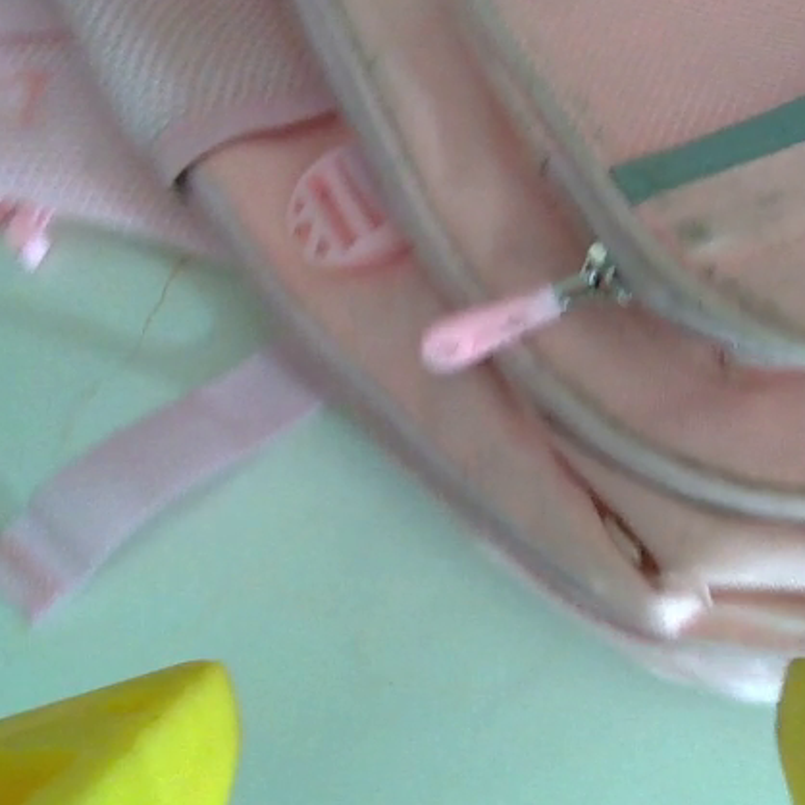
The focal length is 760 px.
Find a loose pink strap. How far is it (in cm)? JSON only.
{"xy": [128, 497], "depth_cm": 21.7}
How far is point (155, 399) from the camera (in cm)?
22.4
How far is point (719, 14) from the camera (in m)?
0.164
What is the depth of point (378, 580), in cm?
22.8
